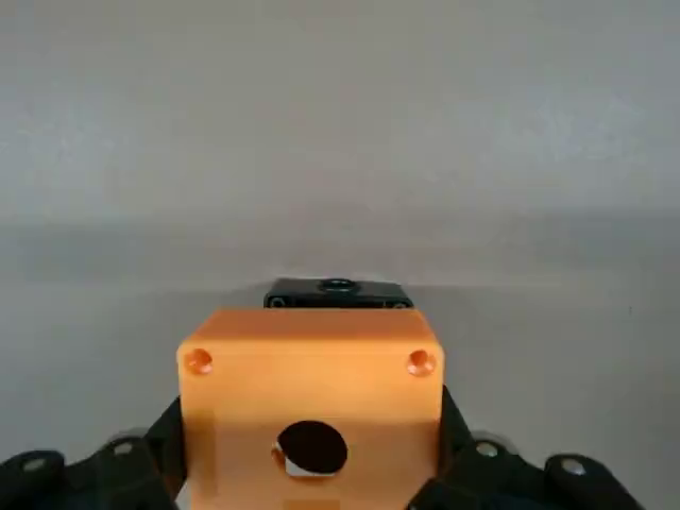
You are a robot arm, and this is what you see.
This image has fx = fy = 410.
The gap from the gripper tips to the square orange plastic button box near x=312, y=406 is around 4.0 centimeters.
